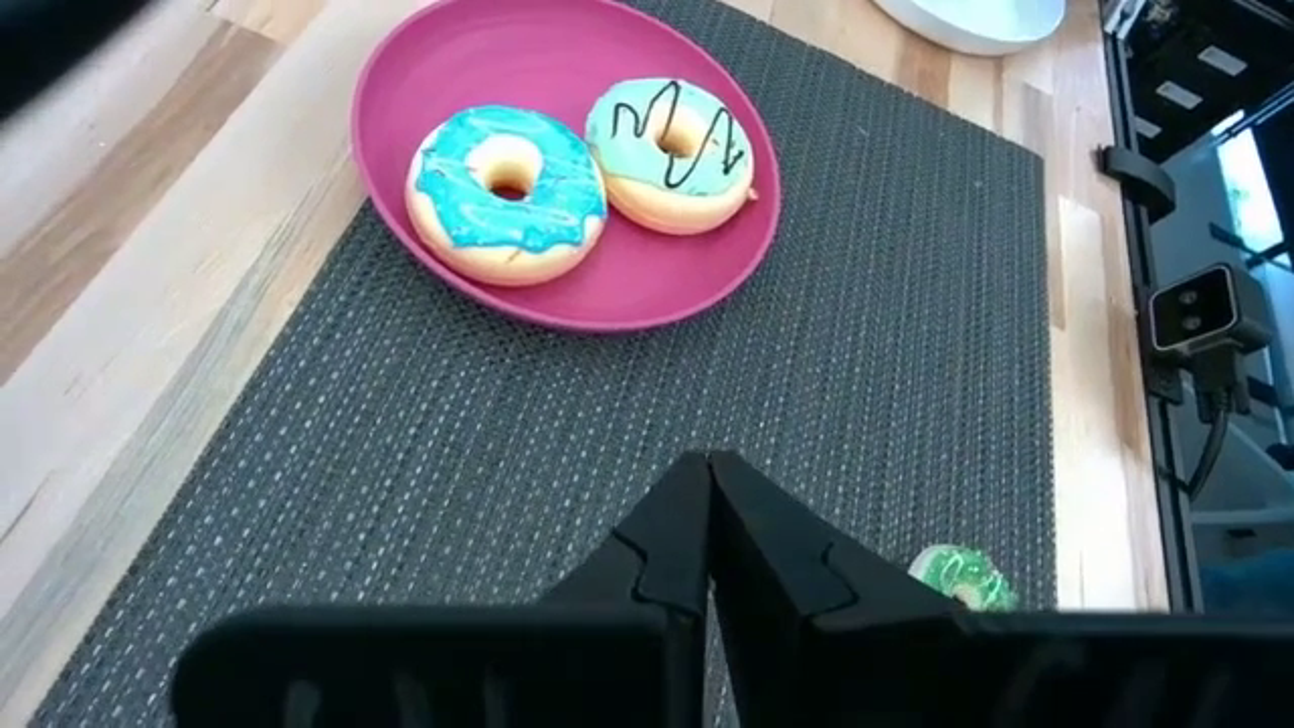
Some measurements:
1. Which side of the mint-iced donut at (668,138), right or left, should a spoon go if it must sit between the mint-iced donut at (668,138) and the green donut at (955,569) in the picture?
right
2. If the robot visits the mint-iced donut at (668,138) first and then the green donut at (955,569), which way does it travel between them, left or right?
right
3. Scanning this photo from top to bottom, which of the mint-iced donut at (668,138) or the green donut at (955,569) do you reach last?
the green donut
